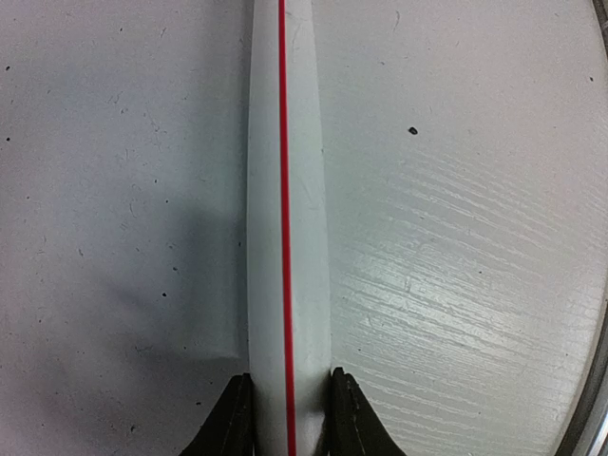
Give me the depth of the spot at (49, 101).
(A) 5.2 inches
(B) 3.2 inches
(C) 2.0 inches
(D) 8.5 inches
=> (A) 5.2 inches
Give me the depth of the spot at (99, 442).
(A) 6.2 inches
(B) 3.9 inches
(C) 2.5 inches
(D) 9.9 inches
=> (B) 3.9 inches
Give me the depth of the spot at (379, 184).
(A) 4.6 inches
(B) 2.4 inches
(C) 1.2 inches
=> (A) 4.6 inches
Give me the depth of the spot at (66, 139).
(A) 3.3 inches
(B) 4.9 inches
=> (B) 4.9 inches
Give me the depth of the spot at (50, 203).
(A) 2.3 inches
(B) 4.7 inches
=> (B) 4.7 inches
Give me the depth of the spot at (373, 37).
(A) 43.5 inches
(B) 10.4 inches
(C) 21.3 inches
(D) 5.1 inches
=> (D) 5.1 inches
